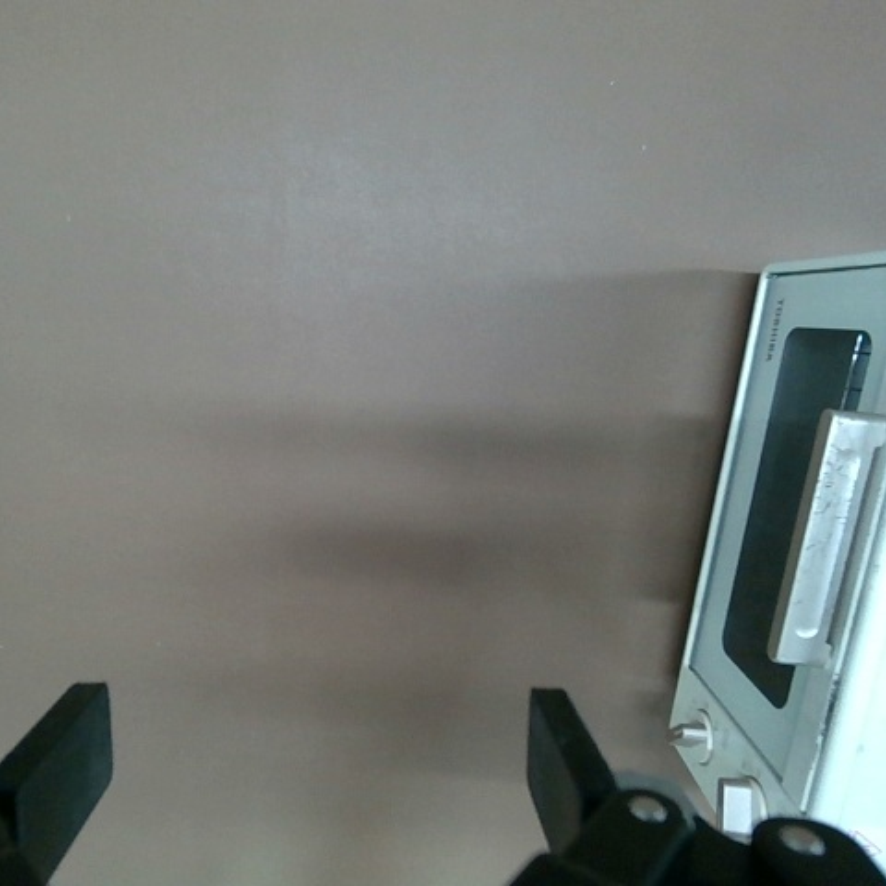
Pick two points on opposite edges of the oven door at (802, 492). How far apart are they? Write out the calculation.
Physical span ≈ 28.6 cm
Endpoints: (746, 735), (854, 268)
Span in the image = √((854 - 746)² + (735 - 268)²) = 479 px
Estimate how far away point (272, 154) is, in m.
0.508
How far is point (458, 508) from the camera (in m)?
0.553
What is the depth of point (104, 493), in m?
0.560
